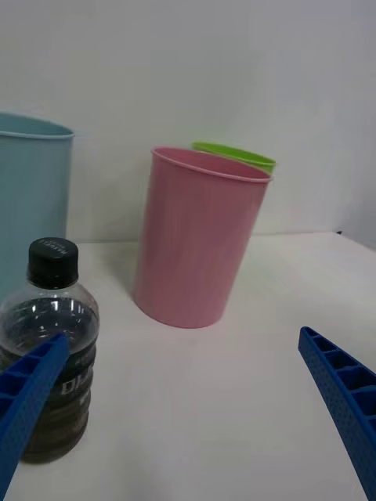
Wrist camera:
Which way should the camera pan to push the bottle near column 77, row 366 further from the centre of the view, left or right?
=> Right
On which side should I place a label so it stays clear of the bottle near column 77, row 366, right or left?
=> Right
